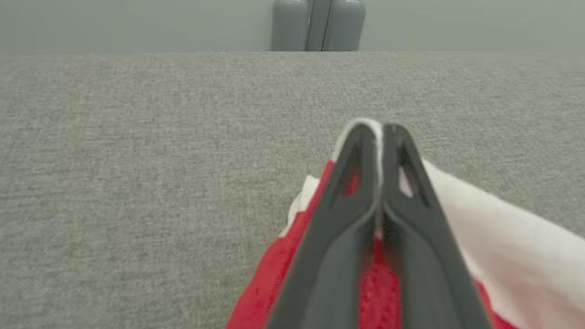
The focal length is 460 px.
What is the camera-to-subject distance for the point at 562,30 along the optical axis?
22.42 inches

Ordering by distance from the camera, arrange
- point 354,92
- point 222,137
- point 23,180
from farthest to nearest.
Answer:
point 354,92 → point 222,137 → point 23,180

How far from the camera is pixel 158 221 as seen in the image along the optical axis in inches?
5.84

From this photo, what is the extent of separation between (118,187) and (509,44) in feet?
1.888

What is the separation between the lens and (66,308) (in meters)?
0.128

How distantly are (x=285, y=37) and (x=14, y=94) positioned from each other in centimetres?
36.5

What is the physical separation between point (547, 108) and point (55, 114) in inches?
8.59

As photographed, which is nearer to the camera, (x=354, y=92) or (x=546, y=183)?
(x=546, y=183)

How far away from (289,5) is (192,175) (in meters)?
0.369

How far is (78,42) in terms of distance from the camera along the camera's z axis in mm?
495

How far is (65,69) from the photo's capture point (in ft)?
0.646

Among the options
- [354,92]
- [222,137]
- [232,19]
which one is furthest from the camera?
[232,19]

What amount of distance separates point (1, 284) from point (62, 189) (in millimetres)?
32

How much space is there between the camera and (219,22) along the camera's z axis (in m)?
0.499

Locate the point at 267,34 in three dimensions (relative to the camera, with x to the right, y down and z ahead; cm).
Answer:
(-2.9, -15.1, 52.0)

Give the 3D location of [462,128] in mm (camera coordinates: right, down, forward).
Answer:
(76, -16, 192)

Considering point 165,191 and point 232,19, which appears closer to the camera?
point 165,191

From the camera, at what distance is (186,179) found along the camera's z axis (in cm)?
16.0

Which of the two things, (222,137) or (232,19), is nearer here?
(222,137)

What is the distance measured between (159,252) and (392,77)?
13.2 centimetres

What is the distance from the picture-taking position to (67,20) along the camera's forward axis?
0.476 metres

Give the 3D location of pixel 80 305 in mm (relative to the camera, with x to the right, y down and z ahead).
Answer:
(-54, 36, 129)

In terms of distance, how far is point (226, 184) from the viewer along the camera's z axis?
160mm
